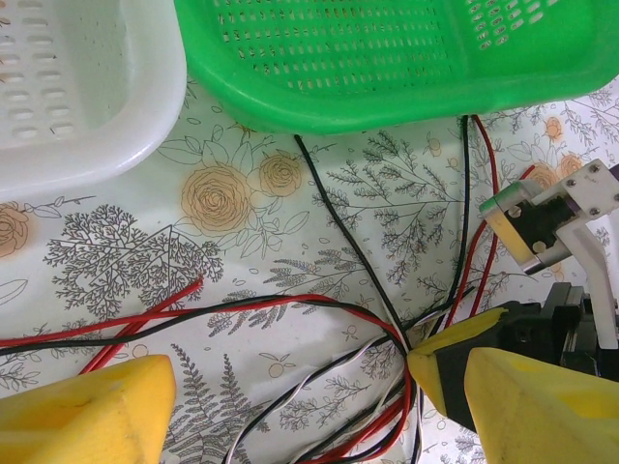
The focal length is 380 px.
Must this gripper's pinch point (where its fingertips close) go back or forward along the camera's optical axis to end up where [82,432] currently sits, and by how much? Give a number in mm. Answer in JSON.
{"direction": "back", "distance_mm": 33}

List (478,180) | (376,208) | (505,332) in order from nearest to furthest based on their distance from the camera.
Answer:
(505,332) → (376,208) → (478,180)

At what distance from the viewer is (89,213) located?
0.636ft

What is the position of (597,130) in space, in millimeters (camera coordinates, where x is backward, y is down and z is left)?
(-340, -94, -260)

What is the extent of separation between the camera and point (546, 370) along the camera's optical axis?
0.077 m

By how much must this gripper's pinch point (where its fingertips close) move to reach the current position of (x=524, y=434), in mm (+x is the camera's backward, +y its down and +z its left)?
(25, 3, -37)

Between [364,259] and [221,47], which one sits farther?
[364,259]

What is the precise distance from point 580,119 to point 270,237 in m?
0.306

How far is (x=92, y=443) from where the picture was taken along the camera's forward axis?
0.205 feet

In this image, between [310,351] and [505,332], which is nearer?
[505,332]

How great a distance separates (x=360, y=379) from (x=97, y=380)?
181 mm

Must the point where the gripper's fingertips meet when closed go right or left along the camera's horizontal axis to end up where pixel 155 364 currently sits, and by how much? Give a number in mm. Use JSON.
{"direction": "left", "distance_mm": 38}

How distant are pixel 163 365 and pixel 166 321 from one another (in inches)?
4.64

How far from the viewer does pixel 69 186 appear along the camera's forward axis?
0.333ft

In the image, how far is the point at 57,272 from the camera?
0.185 metres

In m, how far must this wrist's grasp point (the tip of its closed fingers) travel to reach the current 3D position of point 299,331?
0.131

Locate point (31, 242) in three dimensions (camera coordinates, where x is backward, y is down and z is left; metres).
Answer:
(-0.183, 0.005, 0.138)

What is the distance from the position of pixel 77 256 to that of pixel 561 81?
25.8 centimetres

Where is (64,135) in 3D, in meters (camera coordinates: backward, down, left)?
(-0.191, -0.050, 0.127)

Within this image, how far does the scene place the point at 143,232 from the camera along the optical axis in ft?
0.661

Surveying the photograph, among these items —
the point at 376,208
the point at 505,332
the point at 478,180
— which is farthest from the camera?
the point at 478,180

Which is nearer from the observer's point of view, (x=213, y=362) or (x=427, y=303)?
(x=213, y=362)

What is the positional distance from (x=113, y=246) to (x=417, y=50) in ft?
0.802

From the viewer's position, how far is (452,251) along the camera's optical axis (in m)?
0.267

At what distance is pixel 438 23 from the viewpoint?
286 millimetres

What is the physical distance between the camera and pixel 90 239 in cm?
19.2

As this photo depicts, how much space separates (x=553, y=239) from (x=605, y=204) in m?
0.023
